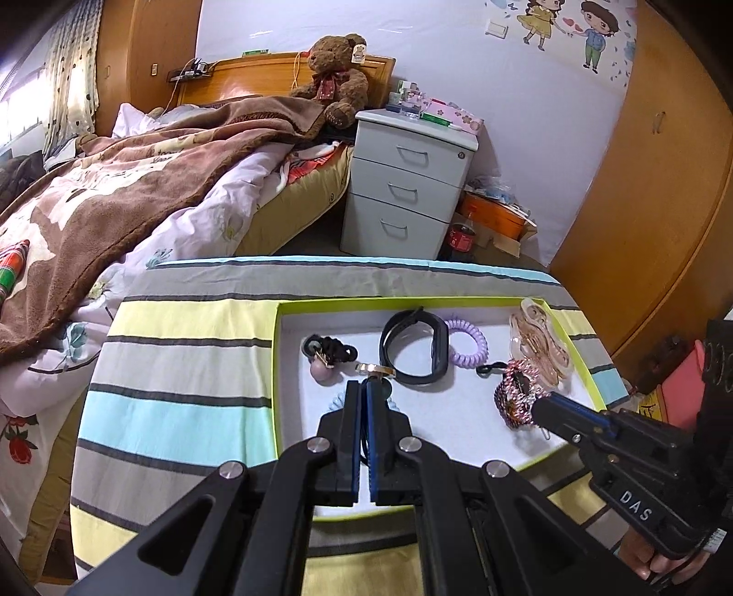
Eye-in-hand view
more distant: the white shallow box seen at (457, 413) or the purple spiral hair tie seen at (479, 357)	purple spiral hair tie
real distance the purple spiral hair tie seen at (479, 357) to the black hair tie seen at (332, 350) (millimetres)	129
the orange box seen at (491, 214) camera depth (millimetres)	1034
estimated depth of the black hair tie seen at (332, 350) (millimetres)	201
